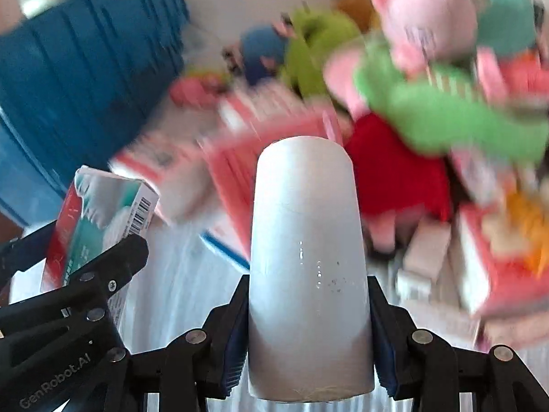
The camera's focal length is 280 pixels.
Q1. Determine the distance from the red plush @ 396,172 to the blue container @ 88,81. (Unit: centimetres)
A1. ~40.2 cm

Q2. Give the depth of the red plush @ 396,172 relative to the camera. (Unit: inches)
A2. ~8.2 in

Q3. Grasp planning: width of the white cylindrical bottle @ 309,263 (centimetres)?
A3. ~4.2 cm

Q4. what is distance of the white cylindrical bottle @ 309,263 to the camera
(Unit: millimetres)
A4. ~91 mm

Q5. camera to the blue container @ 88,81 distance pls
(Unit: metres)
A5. ~0.265 m

